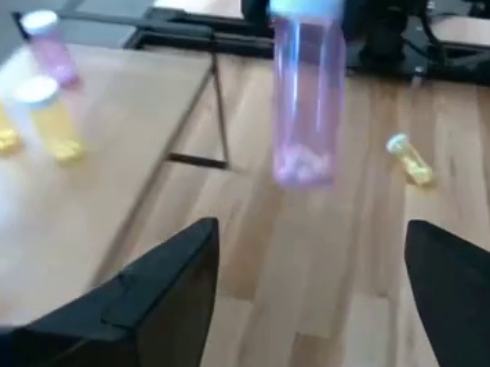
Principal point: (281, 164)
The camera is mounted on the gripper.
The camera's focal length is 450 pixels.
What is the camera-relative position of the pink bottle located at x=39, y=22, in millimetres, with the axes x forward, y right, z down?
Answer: (356, -193, -113)
